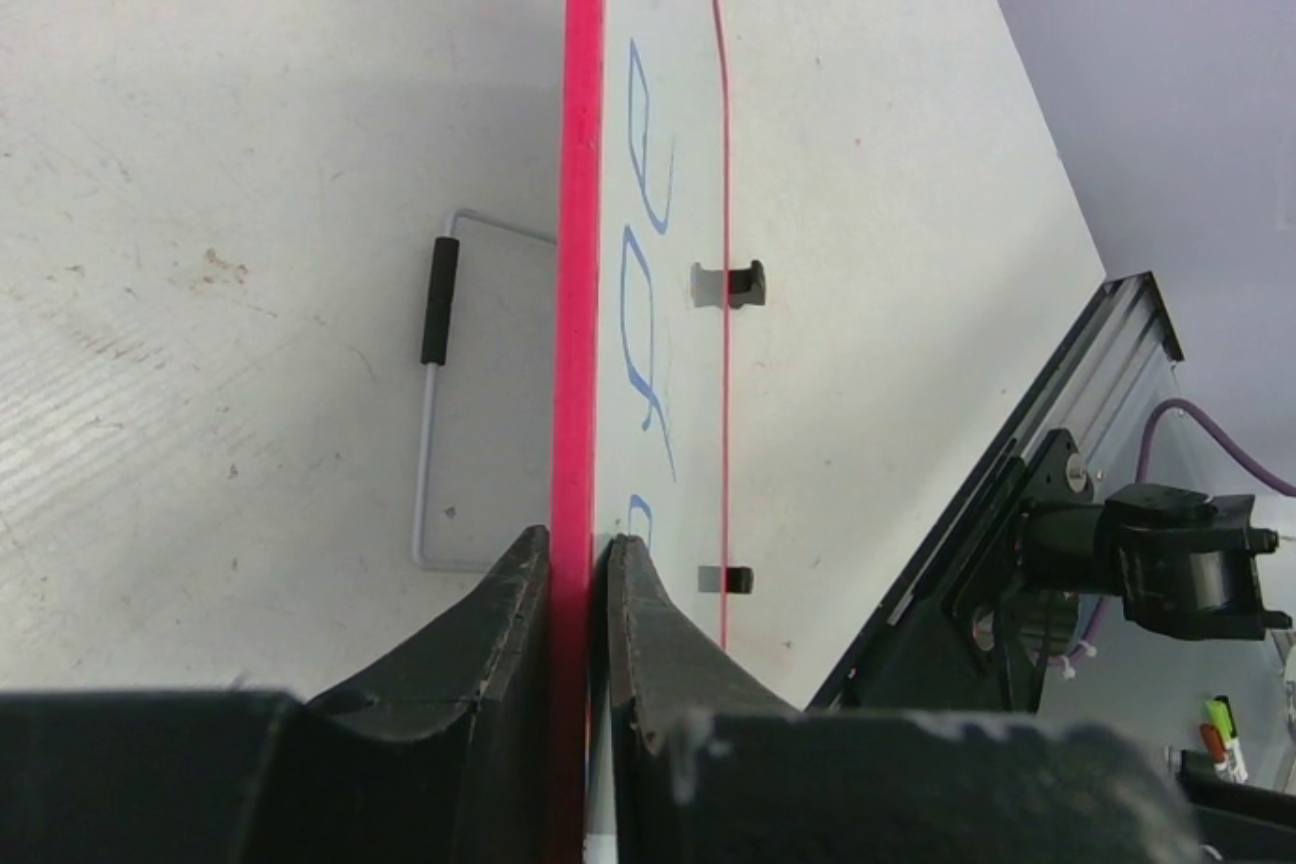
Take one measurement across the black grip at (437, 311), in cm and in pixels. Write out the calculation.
Physical span ≈ 5.3 cm
Opposite edges: (431, 361), (447, 237)
Apparent span = √((447 - 431)² + (361 - 237)²) = 125 px
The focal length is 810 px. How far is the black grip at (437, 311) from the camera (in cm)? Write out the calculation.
Depth = focal length · physical span / apparent span = 810 · 5.3 / 125 = 34.3 cm
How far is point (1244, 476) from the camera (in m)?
0.747
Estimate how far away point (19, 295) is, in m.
0.263
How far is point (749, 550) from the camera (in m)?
0.435
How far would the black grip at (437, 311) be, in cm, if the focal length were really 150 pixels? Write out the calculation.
Depth = focal length · physical span / apparent span = 150 · 5.3 / 125 = 6.4 cm
